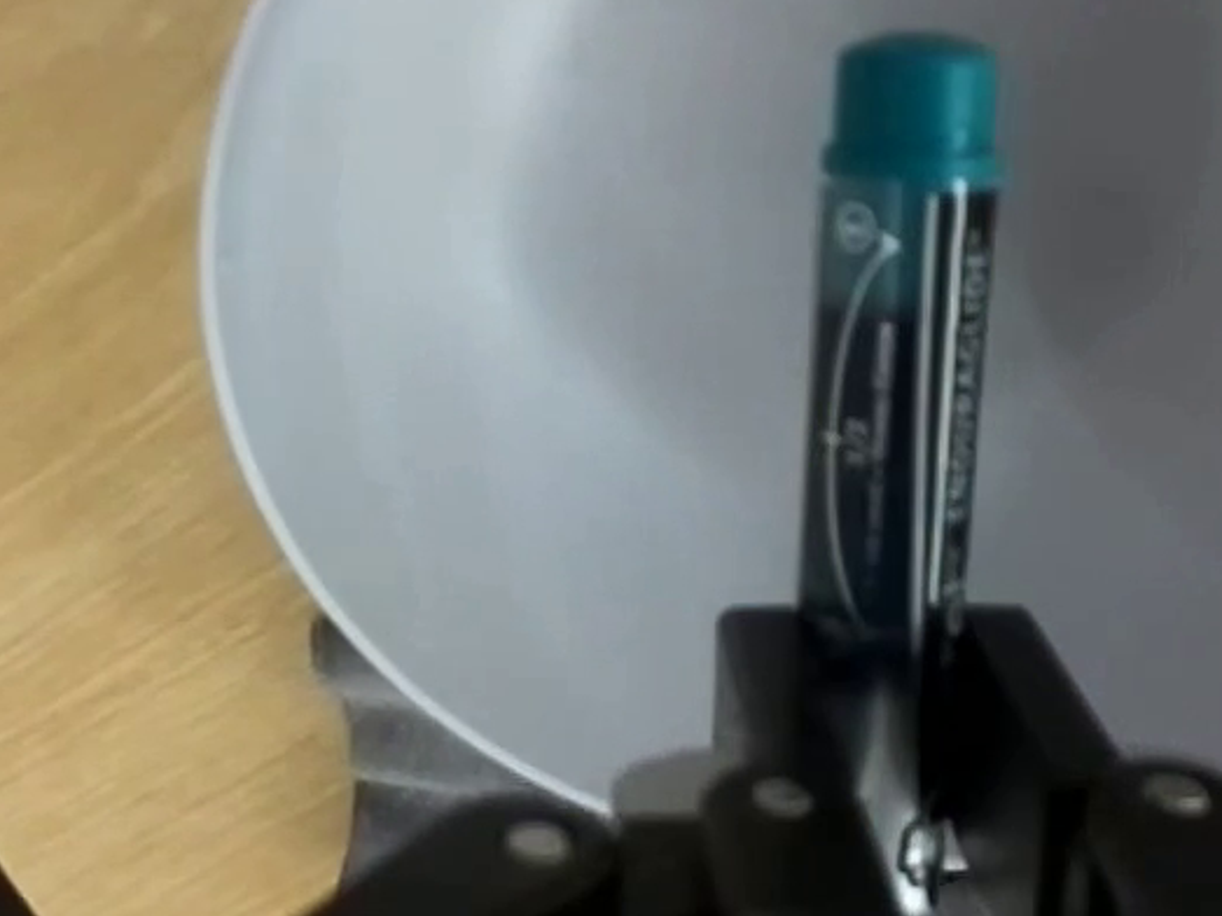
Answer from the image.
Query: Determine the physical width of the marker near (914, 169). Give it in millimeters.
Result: 15 mm.
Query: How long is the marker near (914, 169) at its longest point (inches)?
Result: 2.6 in.
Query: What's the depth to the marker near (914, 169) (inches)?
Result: 5.8 in.
